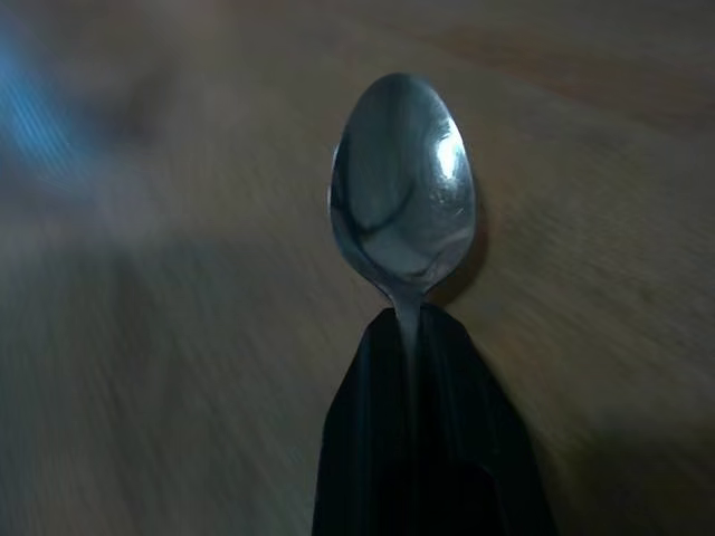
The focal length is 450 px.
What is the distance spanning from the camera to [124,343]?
118mm

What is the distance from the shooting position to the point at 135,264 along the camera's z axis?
0.134 meters

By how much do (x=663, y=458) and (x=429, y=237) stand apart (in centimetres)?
6.6

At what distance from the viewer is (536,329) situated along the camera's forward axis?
10.2 centimetres

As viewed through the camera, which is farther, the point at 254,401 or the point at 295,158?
the point at 295,158

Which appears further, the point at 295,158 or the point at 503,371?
the point at 295,158

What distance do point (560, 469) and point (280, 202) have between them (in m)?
0.099

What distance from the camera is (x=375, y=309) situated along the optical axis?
0.106m

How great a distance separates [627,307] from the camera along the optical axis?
0.332ft

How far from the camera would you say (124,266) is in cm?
13.4

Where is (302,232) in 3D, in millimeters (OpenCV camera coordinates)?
(-16, -9, 129)

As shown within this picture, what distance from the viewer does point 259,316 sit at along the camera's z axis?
0.117m

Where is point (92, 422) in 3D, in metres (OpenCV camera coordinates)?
(-0.063, 0.038, 0.106)

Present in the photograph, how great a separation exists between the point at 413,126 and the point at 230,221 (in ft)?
0.200

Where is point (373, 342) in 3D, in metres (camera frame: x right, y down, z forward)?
(0.003, 0.015, 0.088)

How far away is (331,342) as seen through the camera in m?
0.109

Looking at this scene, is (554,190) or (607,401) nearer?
(607,401)

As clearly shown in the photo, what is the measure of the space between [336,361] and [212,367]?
0.101 feet

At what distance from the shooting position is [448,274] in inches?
4.31

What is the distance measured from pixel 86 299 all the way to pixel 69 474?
0.049 meters

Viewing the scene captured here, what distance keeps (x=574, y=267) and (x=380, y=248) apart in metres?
0.048
